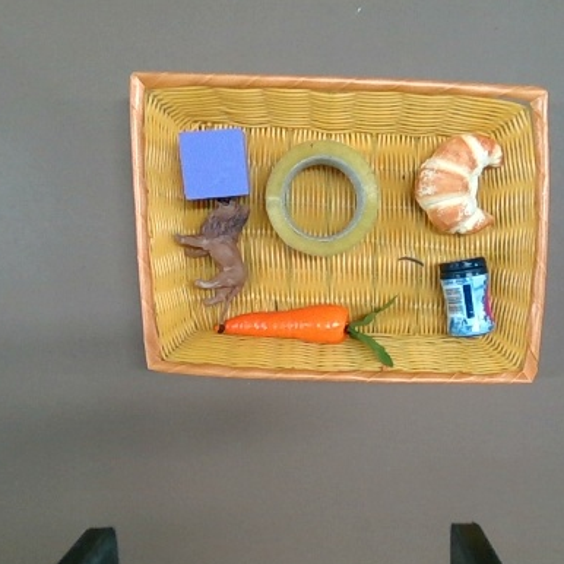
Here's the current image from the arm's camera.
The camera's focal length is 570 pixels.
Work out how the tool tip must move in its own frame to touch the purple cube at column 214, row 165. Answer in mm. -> 87 left, then 168 up, then 386 forward
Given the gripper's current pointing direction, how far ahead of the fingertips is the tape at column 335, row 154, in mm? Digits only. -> 404
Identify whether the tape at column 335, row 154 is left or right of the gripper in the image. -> right
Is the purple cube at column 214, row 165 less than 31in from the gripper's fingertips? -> yes
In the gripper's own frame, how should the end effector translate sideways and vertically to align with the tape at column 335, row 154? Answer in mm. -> 26 right, then 182 up
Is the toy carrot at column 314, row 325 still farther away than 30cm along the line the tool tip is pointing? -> yes
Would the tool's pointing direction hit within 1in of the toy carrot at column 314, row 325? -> yes
